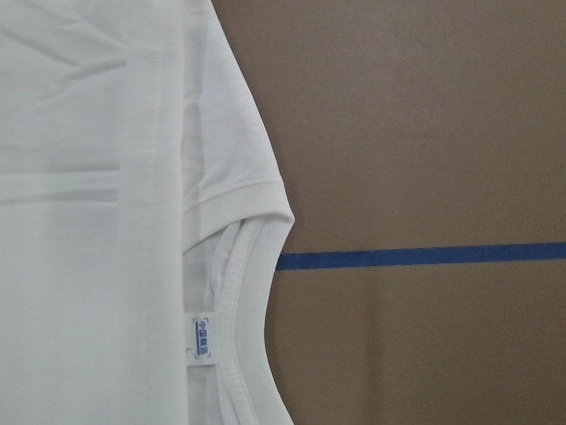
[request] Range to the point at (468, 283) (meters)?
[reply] 0.28 m
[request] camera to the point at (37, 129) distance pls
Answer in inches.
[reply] 12 in
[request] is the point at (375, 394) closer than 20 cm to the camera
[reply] No
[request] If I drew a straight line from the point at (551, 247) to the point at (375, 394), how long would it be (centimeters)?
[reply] 14 cm
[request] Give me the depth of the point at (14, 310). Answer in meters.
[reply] 0.27 m
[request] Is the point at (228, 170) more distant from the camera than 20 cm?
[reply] Yes
